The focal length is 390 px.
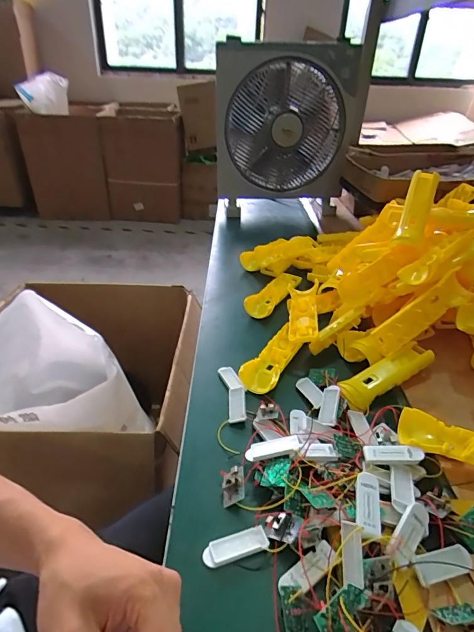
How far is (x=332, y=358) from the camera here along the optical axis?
594mm

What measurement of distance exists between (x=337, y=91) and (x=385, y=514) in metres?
1.03

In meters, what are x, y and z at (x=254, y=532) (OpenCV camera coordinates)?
(0.016, 0.201, 0.360)

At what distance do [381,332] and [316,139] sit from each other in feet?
2.37

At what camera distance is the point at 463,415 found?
0.49 meters

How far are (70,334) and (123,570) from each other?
2.904ft

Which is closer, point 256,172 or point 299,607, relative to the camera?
point 299,607

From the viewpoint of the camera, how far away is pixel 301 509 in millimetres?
366

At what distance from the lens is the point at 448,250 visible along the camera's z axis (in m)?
0.57

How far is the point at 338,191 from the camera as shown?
44.04 inches

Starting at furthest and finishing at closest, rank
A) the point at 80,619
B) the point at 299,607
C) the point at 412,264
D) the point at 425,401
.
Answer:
the point at 412,264, the point at 425,401, the point at 299,607, the point at 80,619

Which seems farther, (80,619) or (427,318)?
(427,318)

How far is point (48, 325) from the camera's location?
40.00 inches

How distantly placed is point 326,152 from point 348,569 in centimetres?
103.7

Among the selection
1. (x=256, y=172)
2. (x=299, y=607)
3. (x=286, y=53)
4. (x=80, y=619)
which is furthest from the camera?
(x=256, y=172)

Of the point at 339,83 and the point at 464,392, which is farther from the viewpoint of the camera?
the point at 339,83

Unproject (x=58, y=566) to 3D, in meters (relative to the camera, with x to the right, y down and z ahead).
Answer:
(-0.115, 0.162, 0.251)

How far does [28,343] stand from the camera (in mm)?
955

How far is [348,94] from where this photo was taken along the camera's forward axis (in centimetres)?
102.0

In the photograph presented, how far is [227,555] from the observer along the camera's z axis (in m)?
0.34

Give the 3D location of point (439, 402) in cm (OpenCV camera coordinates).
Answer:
(26.6, 11.4, 50.9)

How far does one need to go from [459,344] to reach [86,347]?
0.87 m

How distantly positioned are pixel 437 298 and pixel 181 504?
44.4 centimetres
